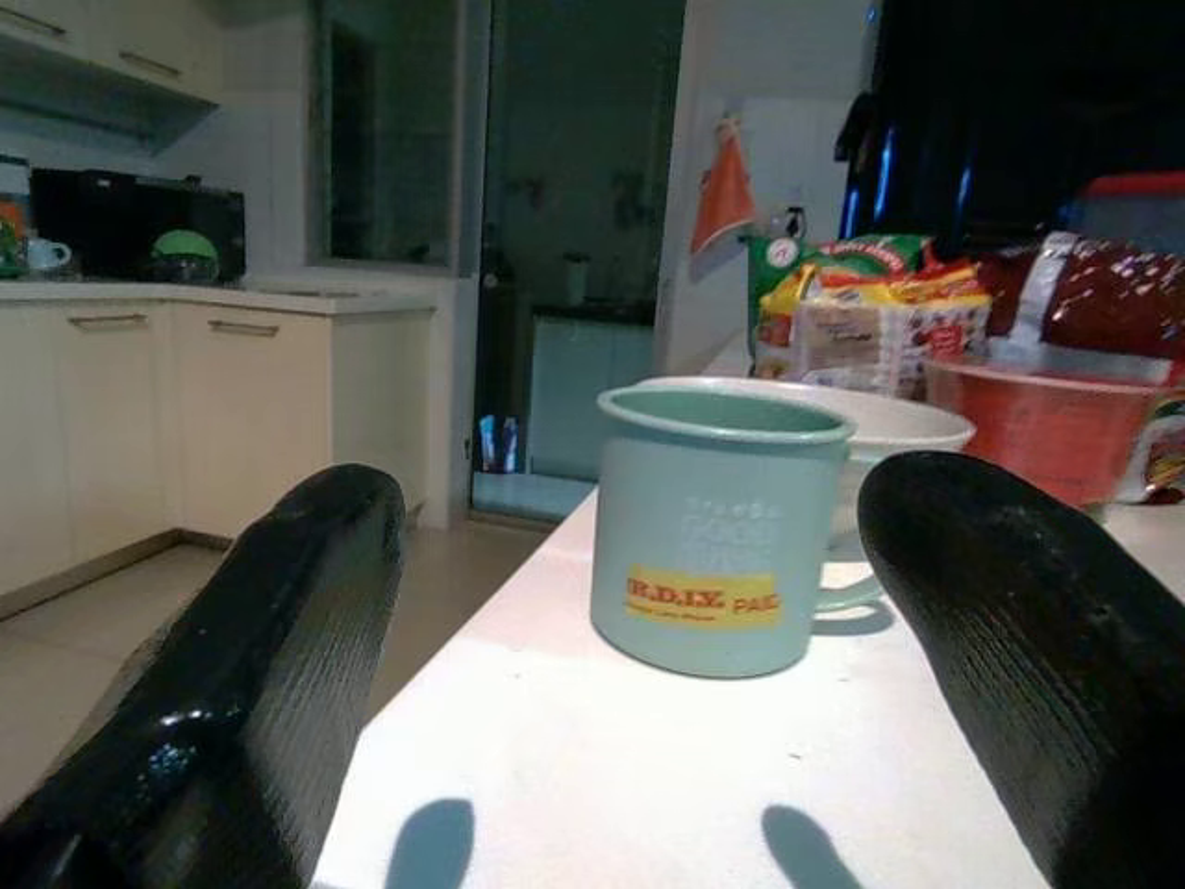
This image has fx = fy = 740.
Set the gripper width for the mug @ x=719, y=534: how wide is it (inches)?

Best guess: 3.0 inches.

